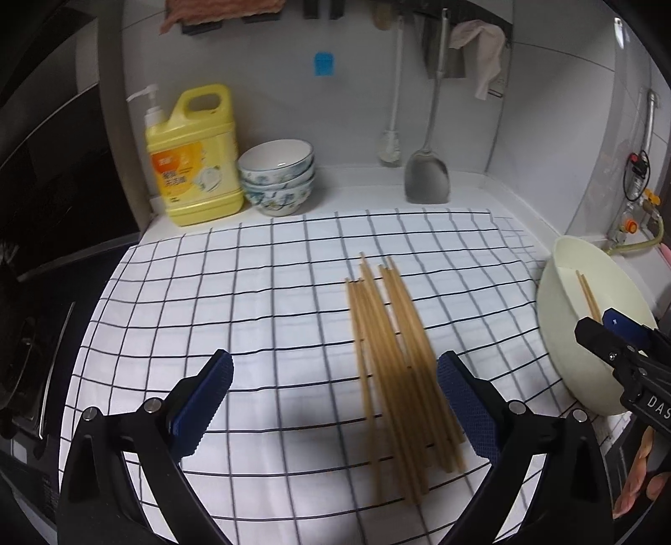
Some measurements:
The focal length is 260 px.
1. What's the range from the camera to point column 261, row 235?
about 13 inches
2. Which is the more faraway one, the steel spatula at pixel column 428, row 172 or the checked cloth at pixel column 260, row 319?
the steel spatula
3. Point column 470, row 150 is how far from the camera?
about 18 inches
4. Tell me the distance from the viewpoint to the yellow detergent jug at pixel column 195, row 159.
about 12 inches
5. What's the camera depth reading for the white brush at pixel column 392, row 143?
about 17 inches
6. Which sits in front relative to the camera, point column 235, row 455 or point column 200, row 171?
point column 235, row 455
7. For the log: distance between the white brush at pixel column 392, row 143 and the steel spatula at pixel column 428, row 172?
about 4 inches
